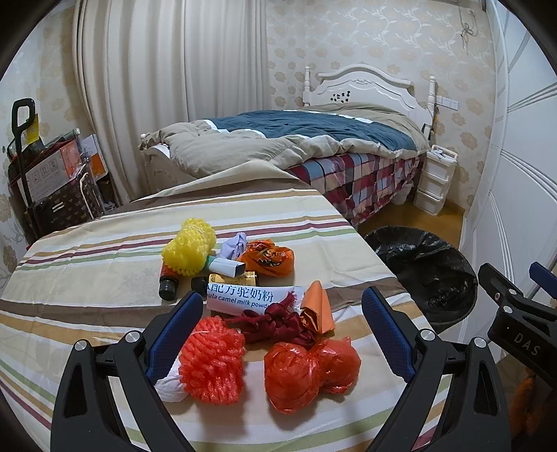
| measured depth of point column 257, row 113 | 1691 millimeters |
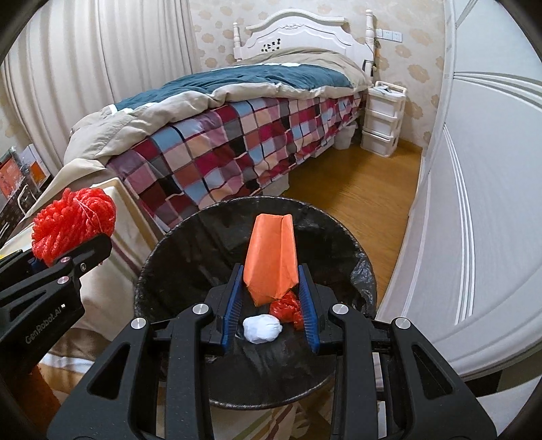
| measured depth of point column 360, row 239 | 934 millimeters |
